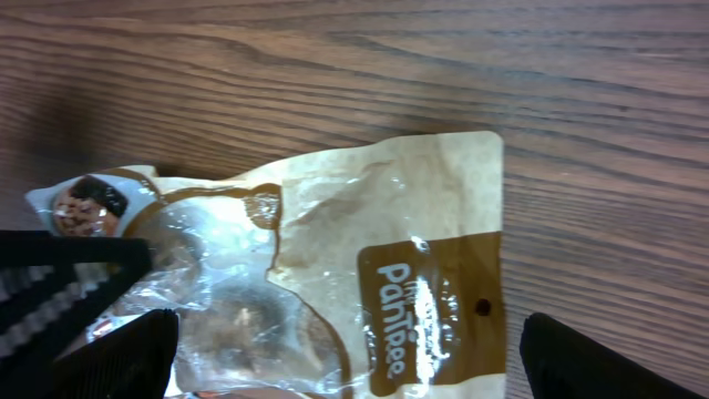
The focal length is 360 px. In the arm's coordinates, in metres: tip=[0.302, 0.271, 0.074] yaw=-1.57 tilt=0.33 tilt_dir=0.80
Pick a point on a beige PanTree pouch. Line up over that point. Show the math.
Beige PanTree pouch: pixel (326, 275)
Where the gripper would land: (386, 252)
Offset right in the picture ≈ -0.026 m
Offset up in the picture ≈ -0.012 m
Picture right, in the arm's axes = (cos(yaw), sin(yaw)) = (cos(-1.57), sin(-1.57)) = (0.001, -1.000)
Picture up, in the arm's axes = (-sin(yaw), cos(yaw)) = (1.000, 0.001)
Move = offset right × picture right + offset up × picture up = -0.026 × (0.001, -1.000) + (-0.012) × (1.000, 0.001) = (-0.012, 0.026) m
Goal = tip + move = (0.302, 0.271) + (-0.012, 0.026) = (0.290, 0.297) m
Length of the move = √((-0.012)² + 0.026²) = 0.029 m
Lined up to begin with (within 0.02 m)? 0.029 ≥ 0.02, so no
